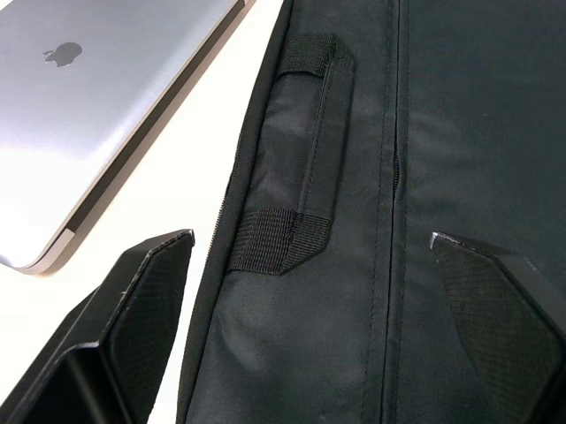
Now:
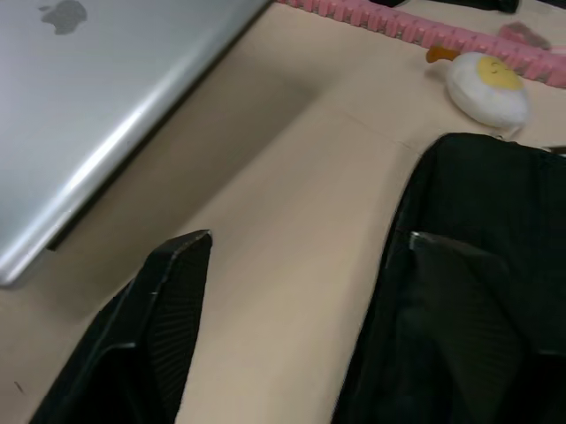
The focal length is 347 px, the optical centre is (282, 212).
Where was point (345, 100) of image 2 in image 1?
out of view
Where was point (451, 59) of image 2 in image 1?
out of view
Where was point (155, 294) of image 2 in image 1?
on the gripper
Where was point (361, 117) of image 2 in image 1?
out of view
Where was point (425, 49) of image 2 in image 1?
out of view
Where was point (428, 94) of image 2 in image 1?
out of view
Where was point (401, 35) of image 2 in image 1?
out of view
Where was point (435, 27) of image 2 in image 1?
out of view
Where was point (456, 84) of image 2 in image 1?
out of view
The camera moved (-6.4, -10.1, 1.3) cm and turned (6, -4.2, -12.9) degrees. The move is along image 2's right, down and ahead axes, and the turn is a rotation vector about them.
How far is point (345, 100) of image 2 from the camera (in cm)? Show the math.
In image 1: out of view, so can't triangulate
Depth ≈ 36.0 cm
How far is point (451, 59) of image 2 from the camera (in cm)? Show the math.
In image 1: out of view, so can't triangulate
Depth ≈ 39.3 cm
